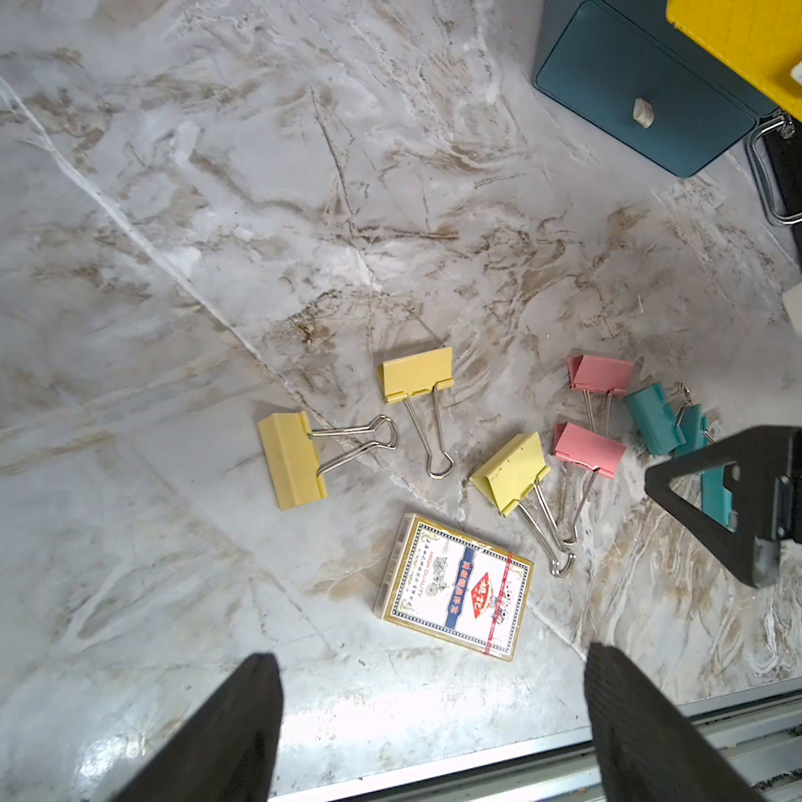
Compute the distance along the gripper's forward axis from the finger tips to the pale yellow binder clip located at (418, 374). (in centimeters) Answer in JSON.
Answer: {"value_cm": 21}
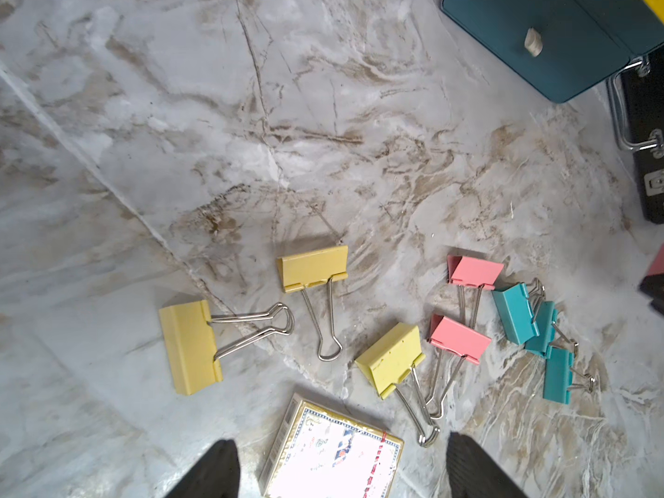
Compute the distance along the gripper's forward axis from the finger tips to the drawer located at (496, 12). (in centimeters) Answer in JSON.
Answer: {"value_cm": 31}
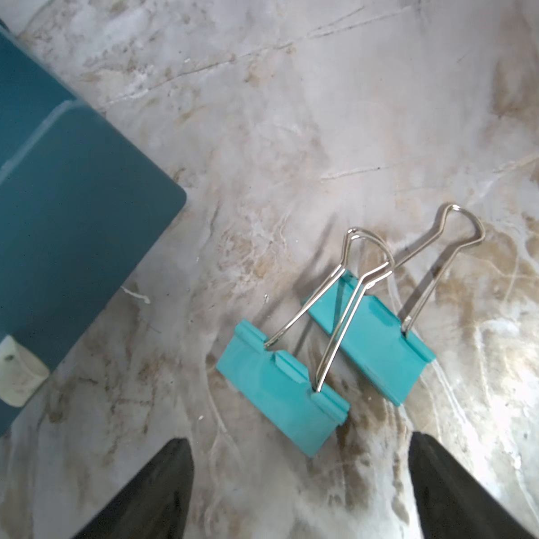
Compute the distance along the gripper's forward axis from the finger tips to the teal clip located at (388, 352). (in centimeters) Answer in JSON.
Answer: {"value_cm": 3}
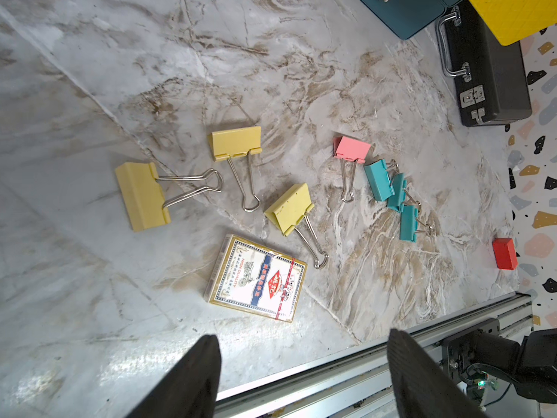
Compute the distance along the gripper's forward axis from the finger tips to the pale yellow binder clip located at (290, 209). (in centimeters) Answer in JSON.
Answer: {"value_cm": 17}
